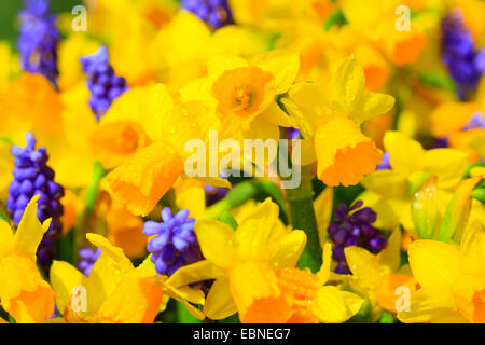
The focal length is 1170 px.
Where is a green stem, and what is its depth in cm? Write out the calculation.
Pixel: (305, 220)
Opposite edges: (302, 167), (314, 272)
Span in pixels = sqrt((314 - 302)^2 + (272 - 167)^2) = 106 px
Real span ≈ 3.8 cm
Distance from the camera = focal length * real span / span in pixels = 1170 * 3.8 / 106 = 41.9 cm
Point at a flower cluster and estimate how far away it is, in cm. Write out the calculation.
Pixel: (33, 185)
Opposite edges: (26, 134), (51, 261)
Span in pixels = sqrt((51 - 26)^2 + (261 - 134)^2) = 129 px
Real span ≈ 5.0 cm
Distance from the camera = focal length * real span / span in pixels = 1170 * 5.0 / 129 = 45.3 cm
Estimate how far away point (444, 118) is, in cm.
59.1
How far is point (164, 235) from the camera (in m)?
0.399
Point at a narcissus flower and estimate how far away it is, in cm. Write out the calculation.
Pixel: (113, 289)
Opposite edges: (52, 284), (203, 297)
Span in pixels = sqrt((203 - 52)^2 + (297 - 284)^2) = 152 px
Real span ≈ 5.3 cm
Distance from the camera = focal length * real span / span in pixels = 1170 * 5.3 / 152 = 40.8 cm
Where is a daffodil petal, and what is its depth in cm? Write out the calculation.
Pixel: (433, 263)
Opposite edges: (410, 245), (455, 278)
Span in pixels = sqrt((455 - 410)^2 + (278 - 245)^2) = 56 px
Real span ≈ 1.9 cm
Distance from the camera = focal length * real span / span in pixels = 1170 * 1.9 / 56 = 39.7 cm
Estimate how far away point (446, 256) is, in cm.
39.2
